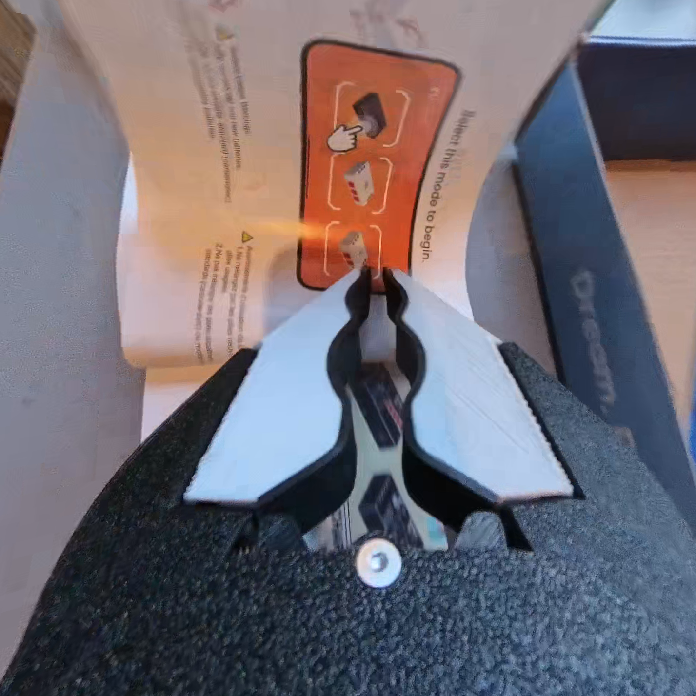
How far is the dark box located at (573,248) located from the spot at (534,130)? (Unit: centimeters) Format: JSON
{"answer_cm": 6.2}

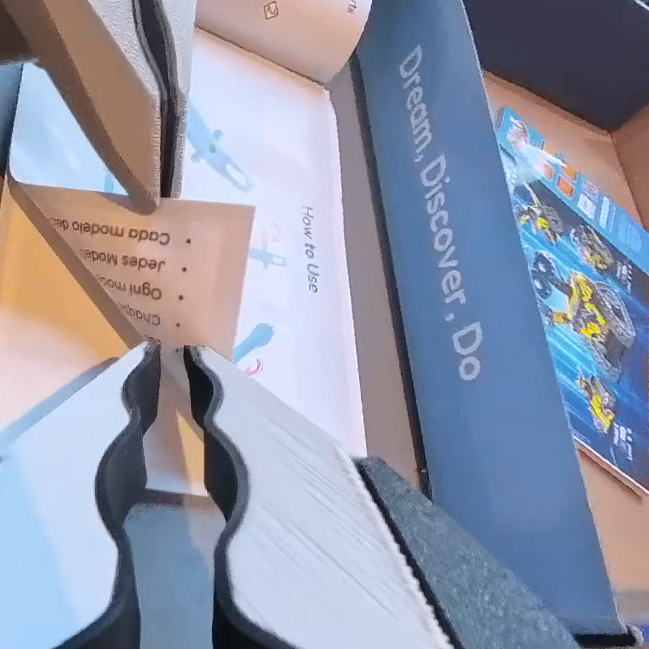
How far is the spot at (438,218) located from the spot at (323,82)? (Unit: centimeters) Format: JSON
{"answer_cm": 8.9}

